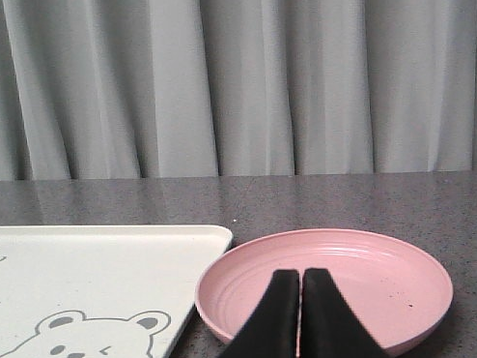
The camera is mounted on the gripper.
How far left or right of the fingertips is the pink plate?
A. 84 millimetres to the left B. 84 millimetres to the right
B.
